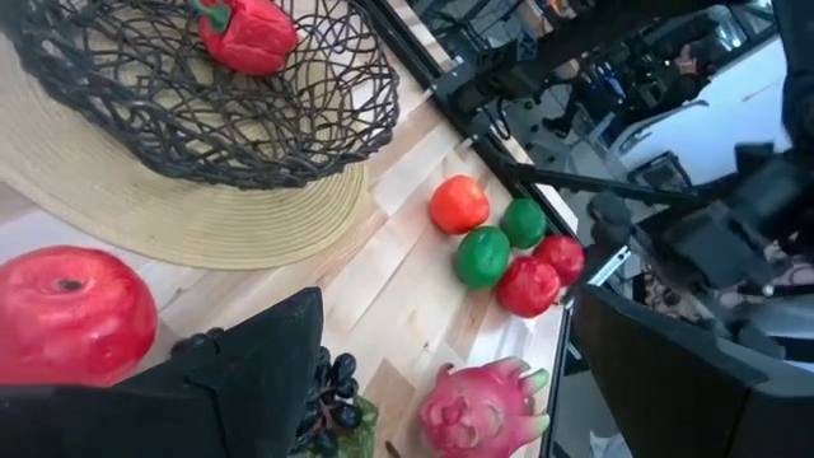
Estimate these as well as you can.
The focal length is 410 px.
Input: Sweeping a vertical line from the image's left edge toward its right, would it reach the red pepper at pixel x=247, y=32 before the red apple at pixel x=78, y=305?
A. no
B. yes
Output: A
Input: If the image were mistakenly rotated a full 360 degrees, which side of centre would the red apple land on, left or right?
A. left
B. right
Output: A
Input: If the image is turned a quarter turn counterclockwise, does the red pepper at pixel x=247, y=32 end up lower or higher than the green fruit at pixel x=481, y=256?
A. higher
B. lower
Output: B
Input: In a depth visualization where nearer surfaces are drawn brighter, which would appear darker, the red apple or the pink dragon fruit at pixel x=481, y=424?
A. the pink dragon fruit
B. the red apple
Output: A
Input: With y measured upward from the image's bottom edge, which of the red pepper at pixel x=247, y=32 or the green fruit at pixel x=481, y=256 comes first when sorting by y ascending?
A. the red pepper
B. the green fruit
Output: B
